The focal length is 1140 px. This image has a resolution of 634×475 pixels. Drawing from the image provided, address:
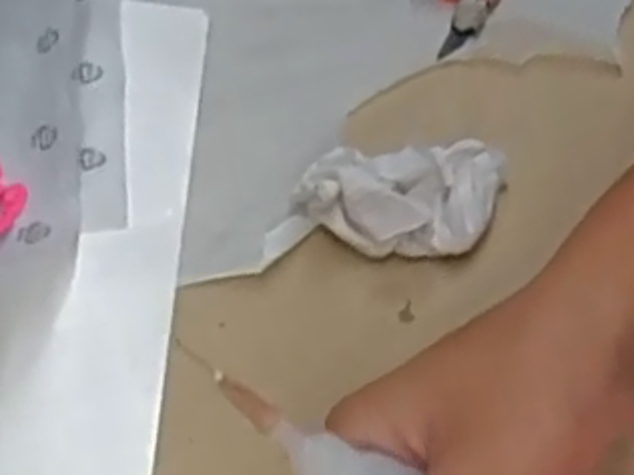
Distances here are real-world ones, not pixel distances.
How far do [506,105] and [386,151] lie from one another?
0.167 feet

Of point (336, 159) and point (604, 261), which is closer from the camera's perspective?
point (604, 261)

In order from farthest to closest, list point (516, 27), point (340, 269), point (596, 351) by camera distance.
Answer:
point (516, 27) > point (340, 269) > point (596, 351)

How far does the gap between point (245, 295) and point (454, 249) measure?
2.98 inches

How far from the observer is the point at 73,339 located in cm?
39.1

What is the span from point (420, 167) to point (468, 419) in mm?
133

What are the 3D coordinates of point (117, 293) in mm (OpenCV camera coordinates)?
(-69, 19, 405)

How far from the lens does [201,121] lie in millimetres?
451

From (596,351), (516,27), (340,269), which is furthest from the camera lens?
(516,27)

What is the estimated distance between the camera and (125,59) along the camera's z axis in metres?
0.461

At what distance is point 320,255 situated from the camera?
16.28 inches

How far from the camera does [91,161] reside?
1.439 ft

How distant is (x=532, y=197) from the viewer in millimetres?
418

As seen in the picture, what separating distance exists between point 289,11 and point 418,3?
5.4 centimetres

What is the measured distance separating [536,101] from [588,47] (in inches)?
1.41

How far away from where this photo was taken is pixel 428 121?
1.431 ft

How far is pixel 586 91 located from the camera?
17.15 inches

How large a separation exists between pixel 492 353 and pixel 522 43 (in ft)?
0.597

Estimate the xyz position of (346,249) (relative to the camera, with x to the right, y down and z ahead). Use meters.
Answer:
(0.011, 0.004, 0.412)

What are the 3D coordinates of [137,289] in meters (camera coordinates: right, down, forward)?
(-0.063, 0.018, 0.408)

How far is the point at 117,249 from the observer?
0.417m

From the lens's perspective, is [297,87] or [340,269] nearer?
[340,269]

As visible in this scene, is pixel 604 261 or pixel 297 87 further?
pixel 297 87
